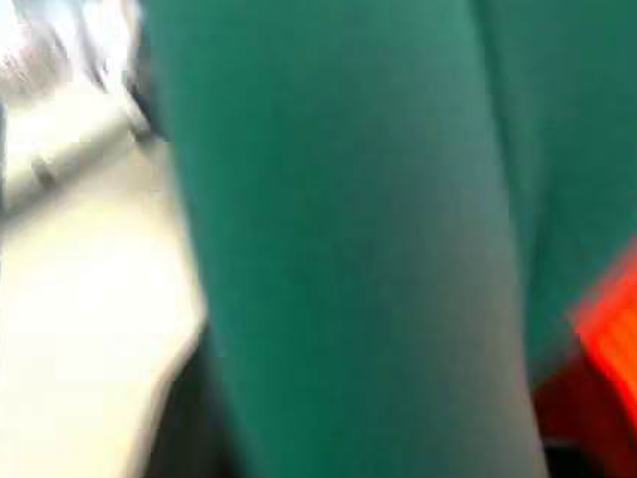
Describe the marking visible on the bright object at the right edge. faint lighter stripes
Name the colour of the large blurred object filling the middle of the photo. green
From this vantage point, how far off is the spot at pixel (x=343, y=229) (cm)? Approximately 5 cm.
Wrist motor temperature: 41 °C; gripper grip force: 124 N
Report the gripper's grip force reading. 124 N
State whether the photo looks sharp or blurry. blurry
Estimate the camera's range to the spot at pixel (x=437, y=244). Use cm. 5 cm or so.
